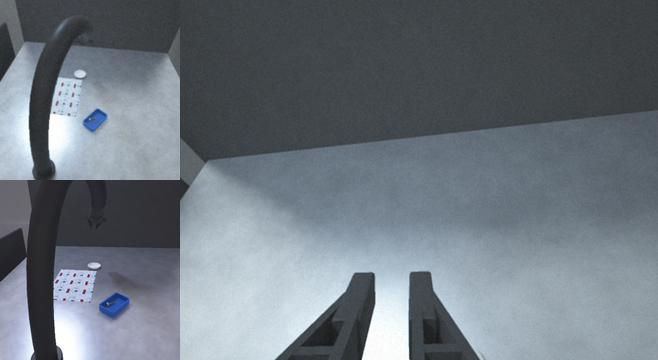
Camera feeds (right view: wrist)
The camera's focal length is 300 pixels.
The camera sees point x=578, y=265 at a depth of 35.9 centimetres.
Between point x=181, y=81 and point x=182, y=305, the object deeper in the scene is point x=181, y=81.
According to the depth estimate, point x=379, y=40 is 43.1 centimetres from the camera.
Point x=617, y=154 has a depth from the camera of 45.9 centimetres.
